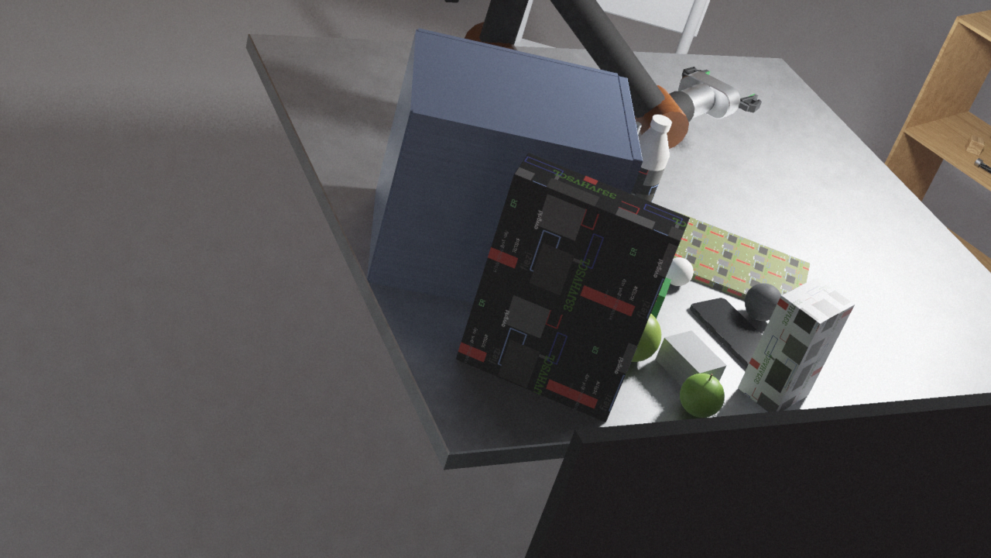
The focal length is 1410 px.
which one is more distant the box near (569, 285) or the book The book, by depth.
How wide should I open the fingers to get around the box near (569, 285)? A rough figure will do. Approximately 0.2 m.
